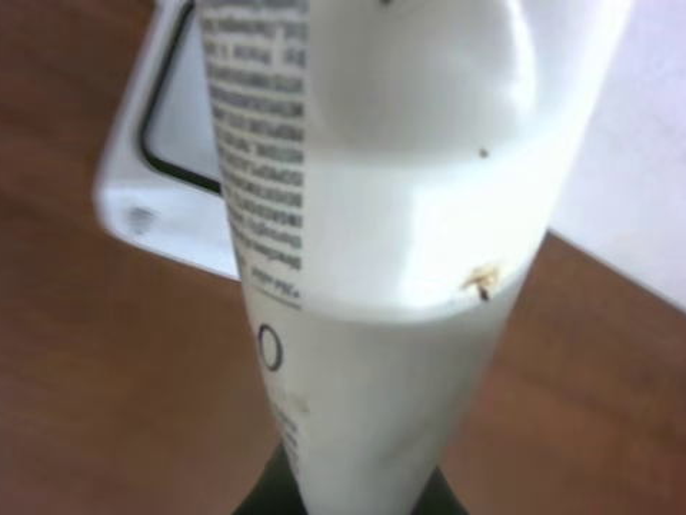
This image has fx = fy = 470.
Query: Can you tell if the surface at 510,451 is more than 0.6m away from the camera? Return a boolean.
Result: false
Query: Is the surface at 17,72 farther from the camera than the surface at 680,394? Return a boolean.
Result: false
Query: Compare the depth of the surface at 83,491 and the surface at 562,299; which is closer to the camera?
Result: the surface at 83,491
